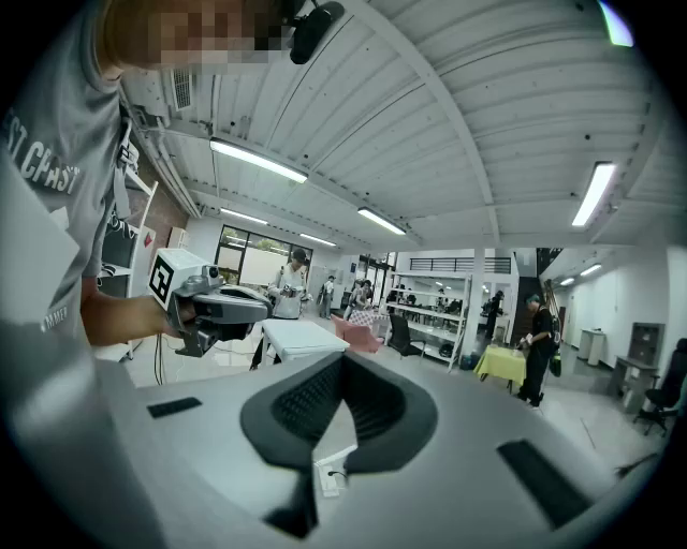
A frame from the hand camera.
Seen from the camera, the surface at (x=243, y=209) lies further off than the surface at (x=307, y=162) by about 1.53 m.
The distance from the camera to the surface at (x=429, y=231) comes out to 2.85 m.
Taking depth into account, the surface at (x=442, y=248) and the surface at (x=429, y=231) are 0.70 m apart.
The camera is separated from the surface at (x=442, y=248) by 3.23 m.
The camera is separated from the surface at (x=266, y=173) by 2.10 m.
The distance from the camera to the surface at (x=249, y=188) comes out to 2.55 m.
The depth of the surface at (x=393, y=131) is 1.21 m.
